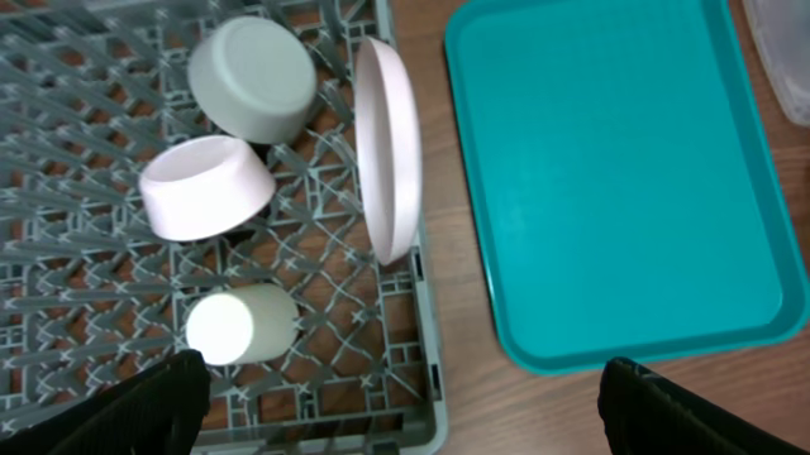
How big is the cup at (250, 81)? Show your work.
True size ≈ 11.2 cm
Opposite edges: (230, 133), (274, 23)
Apparent size = √((274 - 230)² + (133 - 23)²) = 118 px
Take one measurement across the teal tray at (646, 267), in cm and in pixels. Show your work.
True size ≈ 30.7 cm
Opposite edges: (471, 198), (767, 146)
Apparent size = √((767 - 471)² + (198 - 146)²) = 301 px
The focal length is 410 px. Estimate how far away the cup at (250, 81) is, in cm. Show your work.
Distance from the camera = focal length · true size / apparent size = 410 · 11.2 / 118 = 38.9 cm
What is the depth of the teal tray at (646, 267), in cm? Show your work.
Distance from the camera = focal length · true size / apparent size = 410 · 30.7 / 301 = 41.8 cm
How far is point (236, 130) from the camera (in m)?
0.38
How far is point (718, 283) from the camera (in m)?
0.41
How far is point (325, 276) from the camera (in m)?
0.43
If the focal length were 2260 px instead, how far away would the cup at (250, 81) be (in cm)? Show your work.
Distance from the camera = focal length · true size / apparent size = 2260 · 11.2 / 118 = 214.5 cm
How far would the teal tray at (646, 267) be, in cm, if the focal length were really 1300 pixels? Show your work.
Distance from the camera = focal length · true size / apparent size = 1300 · 30.7 / 301 = 132.6 cm
